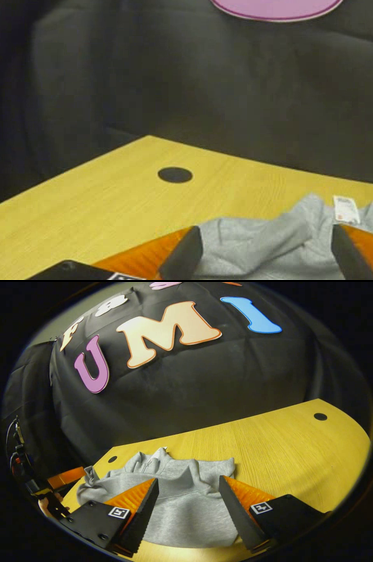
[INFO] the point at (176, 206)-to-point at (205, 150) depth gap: 203 millimetres
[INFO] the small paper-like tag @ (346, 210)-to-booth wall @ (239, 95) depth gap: 154 millimetres
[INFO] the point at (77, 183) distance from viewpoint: 334 millimetres
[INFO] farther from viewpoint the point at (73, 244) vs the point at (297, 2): the point at (297, 2)
